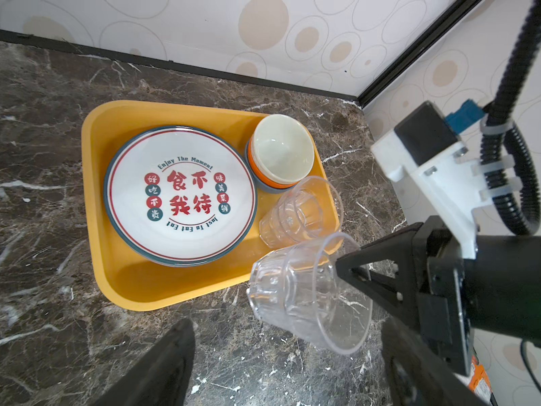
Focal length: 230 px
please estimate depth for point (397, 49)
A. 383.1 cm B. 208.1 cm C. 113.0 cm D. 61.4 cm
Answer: D
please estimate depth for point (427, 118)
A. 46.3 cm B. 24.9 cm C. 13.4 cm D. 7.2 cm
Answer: C
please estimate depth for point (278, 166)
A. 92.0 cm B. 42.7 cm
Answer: B
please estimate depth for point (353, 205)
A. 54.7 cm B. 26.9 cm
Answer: A
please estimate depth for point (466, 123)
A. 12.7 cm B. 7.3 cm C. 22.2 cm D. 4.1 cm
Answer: A
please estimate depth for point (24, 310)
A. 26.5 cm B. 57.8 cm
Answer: A
